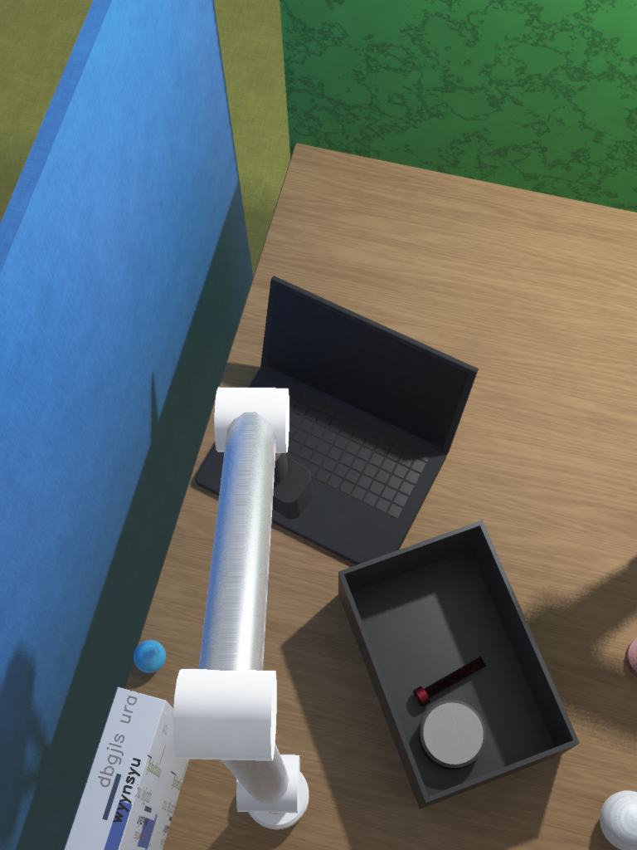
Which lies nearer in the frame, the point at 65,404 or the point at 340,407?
the point at 65,404

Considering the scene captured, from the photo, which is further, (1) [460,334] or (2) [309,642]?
(1) [460,334]

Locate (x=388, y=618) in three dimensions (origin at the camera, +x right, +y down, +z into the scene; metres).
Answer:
(0.096, 0.264, 1.564)

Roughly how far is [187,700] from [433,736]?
0.747 m

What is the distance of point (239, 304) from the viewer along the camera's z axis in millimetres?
2290

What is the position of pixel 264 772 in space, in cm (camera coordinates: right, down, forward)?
(-4.8, 30.4, 100.6)

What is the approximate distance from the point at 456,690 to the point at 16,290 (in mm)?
780

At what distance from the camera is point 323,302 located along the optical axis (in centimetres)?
153.8

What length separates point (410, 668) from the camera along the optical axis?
1.538 m

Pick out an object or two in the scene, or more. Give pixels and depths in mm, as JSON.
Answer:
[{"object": "ball", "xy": [149, 656], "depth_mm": 1511}, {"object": "laptop", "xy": [356, 420], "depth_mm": 1664}]

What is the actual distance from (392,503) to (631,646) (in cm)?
37.3

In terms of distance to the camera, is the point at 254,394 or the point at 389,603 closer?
the point at 254,394

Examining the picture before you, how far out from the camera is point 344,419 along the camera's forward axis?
166.5 centimetres

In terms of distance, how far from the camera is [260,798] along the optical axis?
1.215 m

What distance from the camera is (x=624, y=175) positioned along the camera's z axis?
1.725 m

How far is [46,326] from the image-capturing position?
127.9 centimetres

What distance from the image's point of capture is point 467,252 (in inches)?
70.08

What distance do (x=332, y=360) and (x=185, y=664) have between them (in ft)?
1.520
